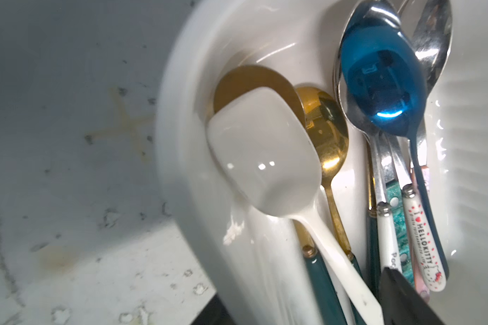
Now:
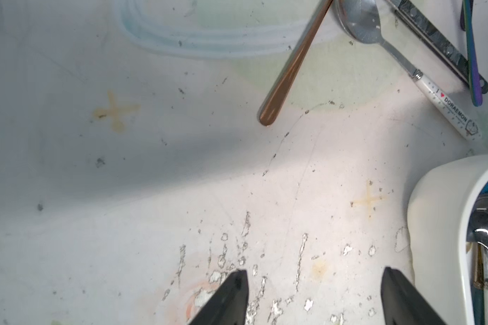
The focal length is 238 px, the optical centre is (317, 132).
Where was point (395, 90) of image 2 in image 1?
out of view
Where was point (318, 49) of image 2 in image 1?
out of view
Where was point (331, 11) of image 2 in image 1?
out of view
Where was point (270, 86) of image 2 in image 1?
out of view
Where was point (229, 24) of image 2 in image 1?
out of view
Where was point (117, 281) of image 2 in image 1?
out of view
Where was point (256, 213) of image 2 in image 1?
out of view
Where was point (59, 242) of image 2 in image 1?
out of view
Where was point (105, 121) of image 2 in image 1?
out of view
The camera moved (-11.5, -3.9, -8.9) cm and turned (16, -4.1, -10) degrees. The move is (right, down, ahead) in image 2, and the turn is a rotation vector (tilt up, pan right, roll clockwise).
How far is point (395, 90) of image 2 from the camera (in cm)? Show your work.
In image 1: out of view, so can't triangulate
Estimated depth ≈ 20.1 cm
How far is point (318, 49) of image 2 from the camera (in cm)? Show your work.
In image 1: out of view, so can't triangulate
Estimated depth ≈ 18.1 cm
